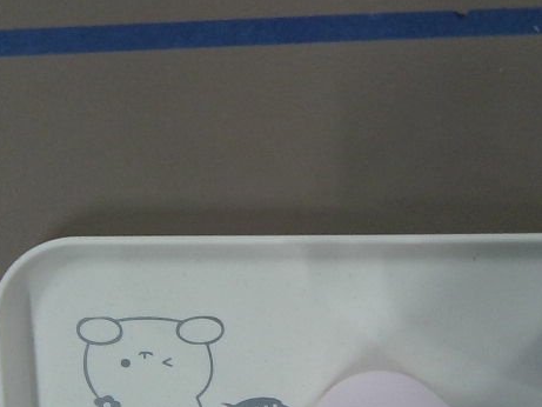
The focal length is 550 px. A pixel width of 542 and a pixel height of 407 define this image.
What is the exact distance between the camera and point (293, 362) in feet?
0.734

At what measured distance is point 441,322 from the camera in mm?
225

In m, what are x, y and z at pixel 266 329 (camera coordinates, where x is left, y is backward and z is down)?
(0.002, -0.221, 0.052)

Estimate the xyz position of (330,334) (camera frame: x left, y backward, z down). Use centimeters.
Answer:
(-2.4, -22.3, 5.4)

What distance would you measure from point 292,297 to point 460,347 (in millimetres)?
72

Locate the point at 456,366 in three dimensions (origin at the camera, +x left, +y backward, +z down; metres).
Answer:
(-0.076, -0.227, 0.067)

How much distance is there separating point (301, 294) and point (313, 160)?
54mm

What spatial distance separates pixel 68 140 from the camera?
0.687ft

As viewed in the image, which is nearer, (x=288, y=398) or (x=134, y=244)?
(x=134, y=244)

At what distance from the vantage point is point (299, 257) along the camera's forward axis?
217mm

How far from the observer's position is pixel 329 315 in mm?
222

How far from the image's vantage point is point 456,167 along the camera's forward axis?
0.718ft

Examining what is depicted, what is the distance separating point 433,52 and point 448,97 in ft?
0.058

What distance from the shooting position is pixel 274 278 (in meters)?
0.219

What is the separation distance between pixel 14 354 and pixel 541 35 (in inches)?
9.40

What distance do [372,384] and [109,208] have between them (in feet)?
0.405

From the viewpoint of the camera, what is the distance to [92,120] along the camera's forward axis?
0.209 meters

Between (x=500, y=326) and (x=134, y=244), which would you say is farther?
(x=500, y=326)

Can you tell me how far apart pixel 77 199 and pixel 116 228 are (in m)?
0.019

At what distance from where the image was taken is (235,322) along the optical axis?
220mm
